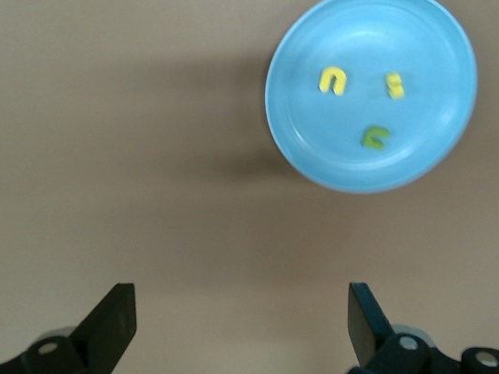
Query: how much to move the arm left or right and up or down so it lines up with the blue plate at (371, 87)
Tell me briefly.
Result: Shift it 113 mm right and 111 mm up.
Query: Would the gripper still be short of the blue plate after advancing 500 mm in the direction it points? (Y/N)
Result: N
